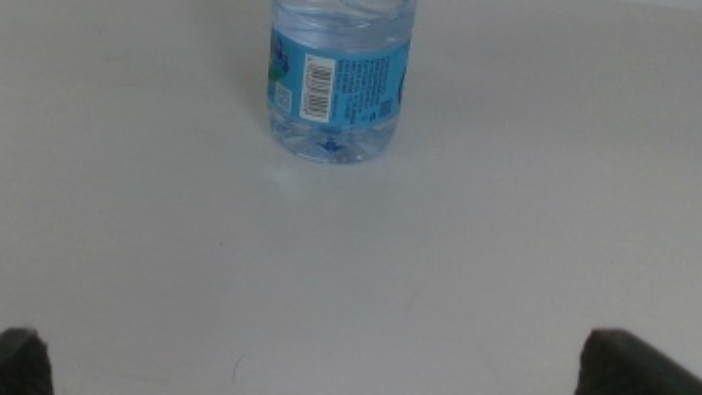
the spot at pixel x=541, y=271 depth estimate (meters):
0.381
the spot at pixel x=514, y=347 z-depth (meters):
0.342
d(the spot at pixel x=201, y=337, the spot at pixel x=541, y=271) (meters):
0.147
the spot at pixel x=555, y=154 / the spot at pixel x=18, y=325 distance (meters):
0.274
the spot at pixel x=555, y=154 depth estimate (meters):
0.458
